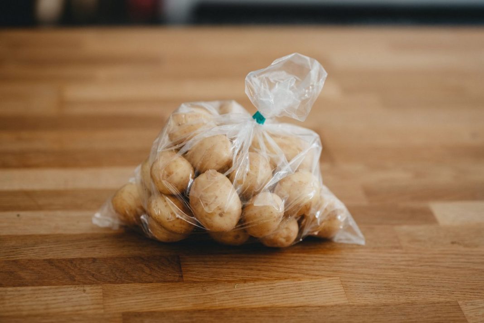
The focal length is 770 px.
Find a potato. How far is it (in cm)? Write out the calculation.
Location: (286, 149)
Endpoints: (251, 142), (313, 157)
Apparent size = sqrt((313 - 251)^2 + (157 - 142)^2) = 64 px
True size: about 6.8 cm
Depth = focal length * true size / apparent size = 770 * 6.8 / 64 = 81.8 cm
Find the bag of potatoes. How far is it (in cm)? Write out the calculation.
Location: (238, 170)
Endpoints: (93, 220), (319, 141)
Apparent size = sqrt((319 - 93)^2 + (220 - 141)^2) = 239 px
True size: about 25.0 cm
Depth = focal length * true size / apparent size = 770 * 25.0 / 239 = 80.5 cm
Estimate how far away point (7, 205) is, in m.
0.849
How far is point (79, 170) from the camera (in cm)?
91.6
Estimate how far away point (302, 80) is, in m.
0.821
